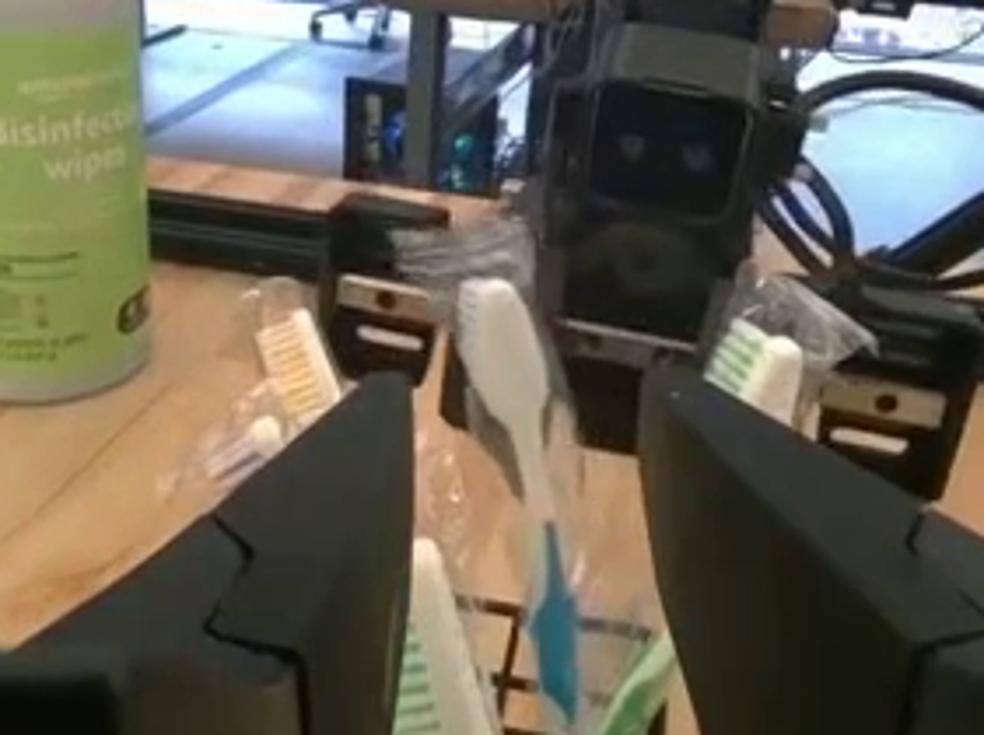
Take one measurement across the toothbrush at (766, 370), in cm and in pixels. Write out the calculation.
Physical size ≈ 1.8 cm
Endpoints: (718, 346), (799, 387)
Size in the image = √((799 - 718)² + (387 - 346)²) = 91 px
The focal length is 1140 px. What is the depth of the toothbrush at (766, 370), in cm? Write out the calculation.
Depth = focal length × physical size / size in the image = 1140 × 1.8 / 91 = 22.5 cm
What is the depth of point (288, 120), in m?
3.610
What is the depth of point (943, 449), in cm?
30.8
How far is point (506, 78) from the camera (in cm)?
276.6
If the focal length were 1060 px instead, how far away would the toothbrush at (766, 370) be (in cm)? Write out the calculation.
Depth = focal length × physical size / size in the image = 1060 × 1.8 / 91 = 21.0 cm
